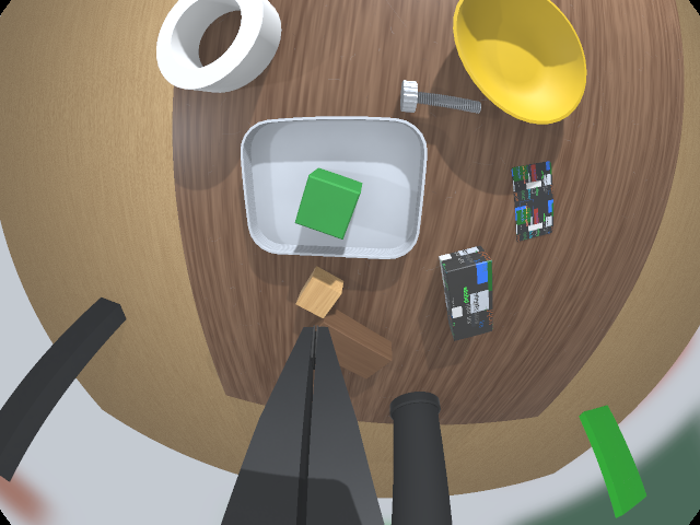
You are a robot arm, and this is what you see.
Am I right that the tray at (348, 155) is closer to the camera than the block at (319, 292), or not?
Yes

Which of the surface at (161, 77) or the box at (468, 291) is the shorter distance from the camera?
box at (468, 291)

Is the card at (533, 199) at a shallower depth than the bolt at (431, 98)?
No

What's the depth to the cube at (328, 202)? Measure in mm.
214

What's the distance between the block at (319, 292) and the box at (468, 291)? Measure in mm.
158

Figure out whether the surface at (275, 201) or the surface at (284, 279) is nearer the camera.
surface at (275, 201)

Can you tell how far the surface at (424, 382) is from the camera? Measure in mm.
386

Where along the depth axis is the surface at (486, 174), counting from the camera? Measure in mm.
234

